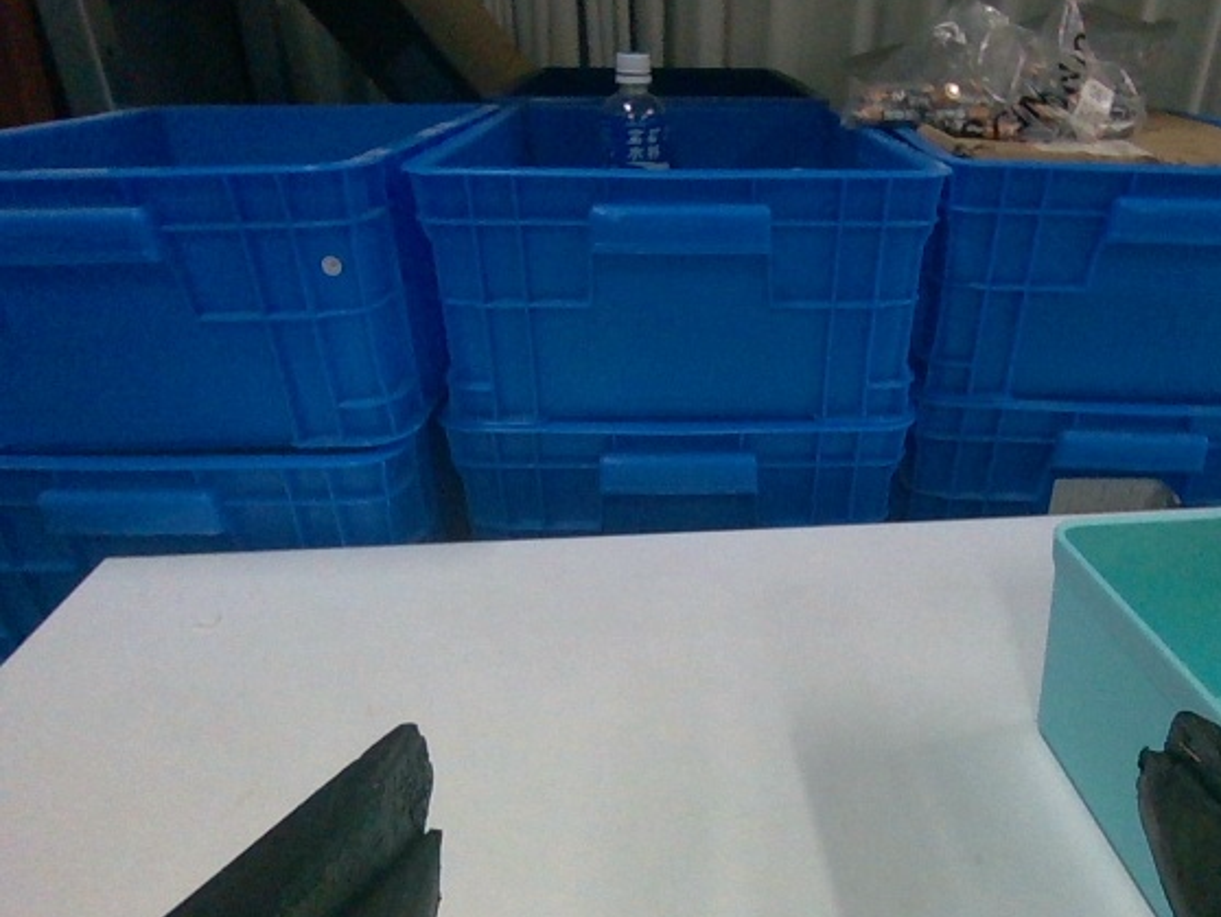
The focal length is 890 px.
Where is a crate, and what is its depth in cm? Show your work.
Position in the image: (736, 283)
Opposite edges: (438, 260), (920, 260)
Size in the image = 920 − 438 = 482 px
Real size ≈ 28.6 cm
Depth = focal length × real size ÷ size in the image = 890 × 28.6 ÷ 482 = 52.8 cm
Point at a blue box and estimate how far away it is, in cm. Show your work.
Position in the image: (561, 480)
Opposite edges: (463, 480), (892, 476)
Size in the image = √((892 − 463)² + (480 − 476)²) = 429 px
Real size ≈ 28.9 cm
Depth = focal length × real size ÷ size in the image = 890 × 28.9 ÷ 429 = 60.0 cm
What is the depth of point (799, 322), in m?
0.546
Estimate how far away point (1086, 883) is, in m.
0.333
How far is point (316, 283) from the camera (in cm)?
47.7
